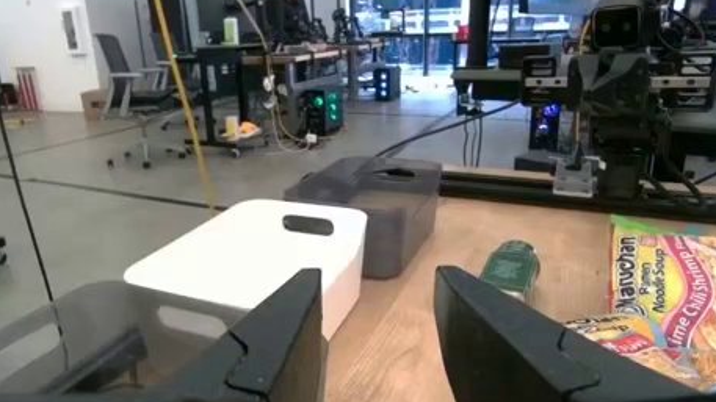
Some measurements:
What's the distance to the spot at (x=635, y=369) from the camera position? 0.065 m
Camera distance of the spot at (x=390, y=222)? 0.500 m
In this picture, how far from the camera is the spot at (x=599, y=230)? 0.642 m
